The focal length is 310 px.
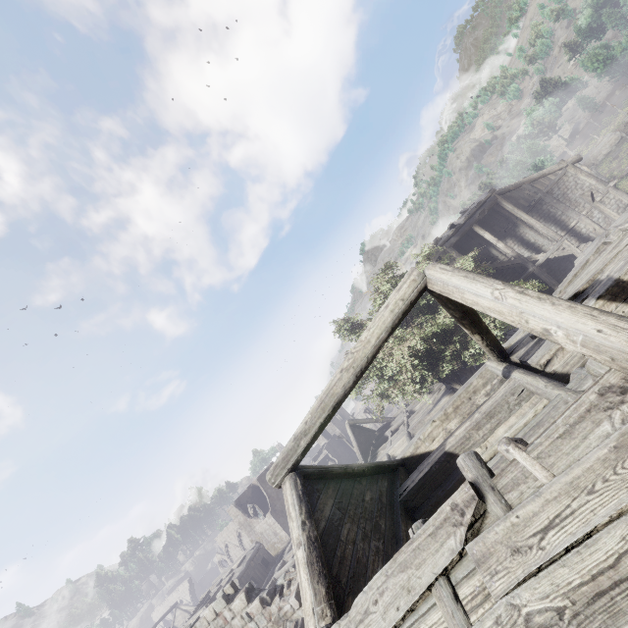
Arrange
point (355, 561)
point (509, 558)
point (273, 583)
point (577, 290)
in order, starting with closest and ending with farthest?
point (509, 558) → point (355, 561) → point (577, 290) → point (273, 583)

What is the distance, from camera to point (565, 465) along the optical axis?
2779 millimetres

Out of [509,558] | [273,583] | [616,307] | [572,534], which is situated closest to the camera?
[572,534]

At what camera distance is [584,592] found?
6.94 ft

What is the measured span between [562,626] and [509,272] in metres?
25.1

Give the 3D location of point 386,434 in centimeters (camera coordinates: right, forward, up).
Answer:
(650, 2828, -1083)

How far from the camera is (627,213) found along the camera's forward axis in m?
8.68

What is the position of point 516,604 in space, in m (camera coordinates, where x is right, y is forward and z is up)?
(1.49, 2.31, -2.14)

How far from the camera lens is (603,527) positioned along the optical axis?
2326mm

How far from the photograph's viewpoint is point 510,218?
23.0 m

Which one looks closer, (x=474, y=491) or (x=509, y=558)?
(x=509, y=558)

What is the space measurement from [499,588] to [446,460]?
5196mm

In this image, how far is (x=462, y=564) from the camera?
2936mm

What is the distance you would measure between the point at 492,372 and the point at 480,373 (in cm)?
32

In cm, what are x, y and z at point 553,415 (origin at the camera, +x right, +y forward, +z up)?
(384, 502, -162)

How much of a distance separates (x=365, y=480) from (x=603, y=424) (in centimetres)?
615

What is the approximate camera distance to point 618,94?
7225 centimetres

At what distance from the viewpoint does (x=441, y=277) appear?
4953 millimetres

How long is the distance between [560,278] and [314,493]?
24.3m

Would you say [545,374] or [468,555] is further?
[545,374]

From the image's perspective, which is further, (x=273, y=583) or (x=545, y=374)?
(x=273, y=583)

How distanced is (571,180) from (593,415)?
26692 mm

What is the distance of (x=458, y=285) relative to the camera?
4.55 metres
